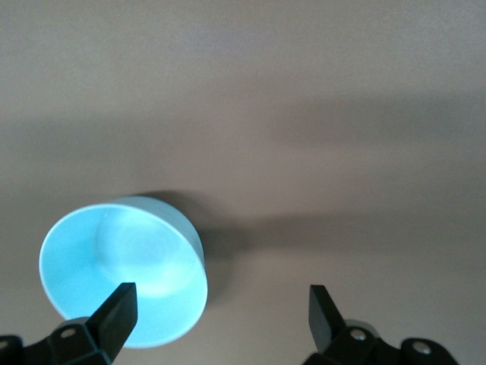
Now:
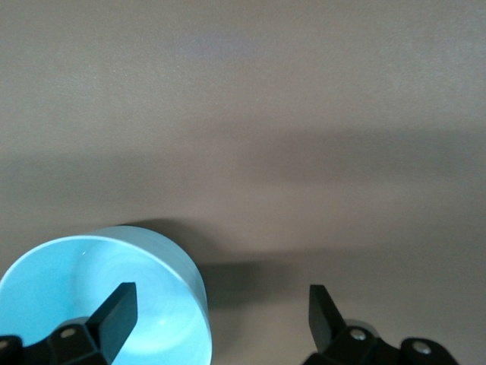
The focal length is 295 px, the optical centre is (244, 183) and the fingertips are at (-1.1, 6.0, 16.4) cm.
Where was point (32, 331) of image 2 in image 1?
[66, 281]
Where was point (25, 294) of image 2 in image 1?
[58, 255]
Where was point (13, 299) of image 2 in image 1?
[49, 260]
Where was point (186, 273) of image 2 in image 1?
[188, 235]
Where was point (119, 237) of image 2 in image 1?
[132, 204]
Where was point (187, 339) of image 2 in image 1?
[187, 287]
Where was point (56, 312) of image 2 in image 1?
[83, 266]
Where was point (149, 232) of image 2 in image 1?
[158, 201]
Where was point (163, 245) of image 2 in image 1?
[169, 212]
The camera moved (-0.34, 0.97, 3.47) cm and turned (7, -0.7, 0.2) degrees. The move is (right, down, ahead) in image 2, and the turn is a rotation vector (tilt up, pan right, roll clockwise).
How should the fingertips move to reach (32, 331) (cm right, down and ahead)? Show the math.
Same point in image 1: (66, 281)
Lens distortion: small
With the camera's turn undone = (66, 281) rotated by (-7, 0.7, -0.2) degrees = (63, 323)
Shift in x = 63 - 32 = 31 px
Pixels from centre = 63 - 244 = -181 px
Depth = (focal length * move right - pixels from centre * move ahead) / shift = (295 * (-0.34) - (-181) * 3.47) / 31 = (-100.3 - (-628.07)) / 31 = 527.77 / 31 = 17.0 cm
Right of the camera: about -12.4 cm
Down from the camera: about 8.6 cm
Offset = (right, down, depth) - fingertips = (-12.4, 8.6, 17.0) - (-1.1, 6.0, 16.4) = (-11.3, 2.6, 0.6) cm
Would closing now pinch that exact spot? no
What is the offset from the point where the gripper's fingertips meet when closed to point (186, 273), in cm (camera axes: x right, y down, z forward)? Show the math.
Same point in image 1: (188, 235)
Lens distortion: small
With the camera's turn undone = (188, 235) rotated by (-7, 0.7, -0.2) degrees = (190, 273)
Shift in x = 190 - 186 = 4 px, too small to triangulate
Estimated depth: about 15.7 cm
Right of the camera = (x - centre x) * depth / focal length = (186 - 244) * 15.7 / 295 = -3.1 cm
Down from the camera = (y - centre y) * depth / focal length = (273 - 183) * 15.7 / 295 = 4.8 cm
Offset = (right, down, depth) - fingertips = (-3.1, 4.8, 15.7) - (-1.1, 6.0, 16.4) = (-2.0, -1.2, -0.7) cm
Would closing now pinch that exact spot? maybe
